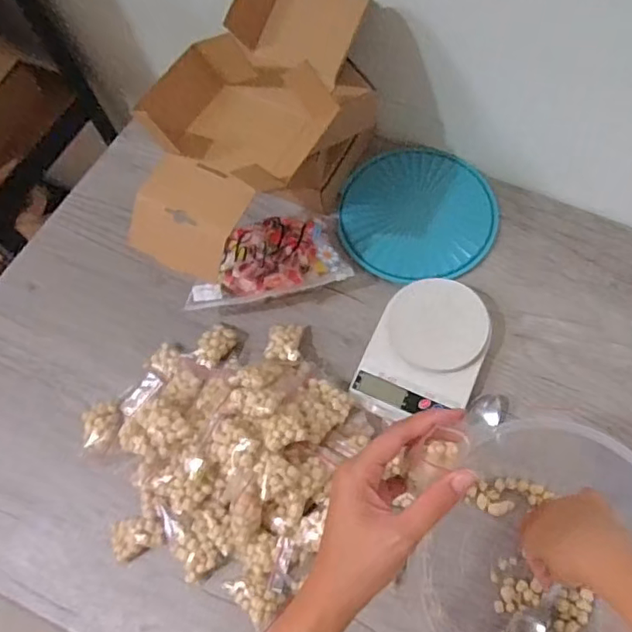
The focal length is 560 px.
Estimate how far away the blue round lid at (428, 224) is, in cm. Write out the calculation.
Endpoints: (337, 215), (499, 215)
True size ≈ 21.2 cm
Size in the image = 499 - 337 = 162 px
Depth = focal length × true size / size in the image = 560 × 21.2 / 162 = 73.3 cm
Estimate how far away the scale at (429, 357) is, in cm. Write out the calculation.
Endpoints: (453, 279), (390, 419)
True size ≈ 17.6 cm
Size in the image = √((453 - 390)² + (419 - 279)²) = 154 px
Depth = focal length × true size / size in the image = 560 × 17.6 / 154 = 64.0 cm
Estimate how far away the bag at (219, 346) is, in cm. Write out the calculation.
Endpoints: (229, 326), (201, 365)
True size ≈ 5.6 cm
Size in the image = √((229 - 201)² + (365 - 326)²) = 48 px
Depth = focal length × true size / size in the image = 560 × 5.6 / 48 = 65.3 cm
